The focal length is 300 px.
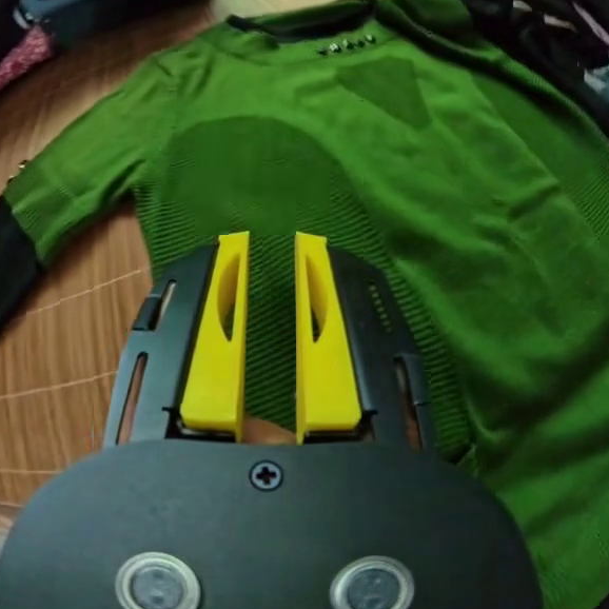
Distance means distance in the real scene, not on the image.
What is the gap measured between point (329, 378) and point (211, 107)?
0.930ft

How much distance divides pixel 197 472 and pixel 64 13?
67.7 cm

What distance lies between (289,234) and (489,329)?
15.4 centimetres

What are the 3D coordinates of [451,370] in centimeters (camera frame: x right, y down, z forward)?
(9.4, 4.5, 18.0)

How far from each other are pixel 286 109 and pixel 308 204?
0.114 m

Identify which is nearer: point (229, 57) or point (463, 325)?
point (463, 325)

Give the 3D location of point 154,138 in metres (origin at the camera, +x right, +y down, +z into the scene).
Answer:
(-0.143, -0.155, 0.229)

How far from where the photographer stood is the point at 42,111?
0.860ft

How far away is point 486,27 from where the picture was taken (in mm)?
244

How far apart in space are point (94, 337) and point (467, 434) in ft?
0.887

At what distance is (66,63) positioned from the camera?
291 mm

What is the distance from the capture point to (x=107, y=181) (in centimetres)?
20.9

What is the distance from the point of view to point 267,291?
19.1 centimetres

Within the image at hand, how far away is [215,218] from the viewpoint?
0.205 m

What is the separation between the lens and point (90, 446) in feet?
0.569

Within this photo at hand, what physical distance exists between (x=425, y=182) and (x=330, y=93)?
13.5 cm

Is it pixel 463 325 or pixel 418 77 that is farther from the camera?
pixel 418 77

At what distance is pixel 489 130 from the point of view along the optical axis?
0.736 feet

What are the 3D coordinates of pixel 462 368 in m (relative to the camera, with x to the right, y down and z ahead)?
(0.102, 0.044, 0.180)

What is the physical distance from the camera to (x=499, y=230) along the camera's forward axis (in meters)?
0.204
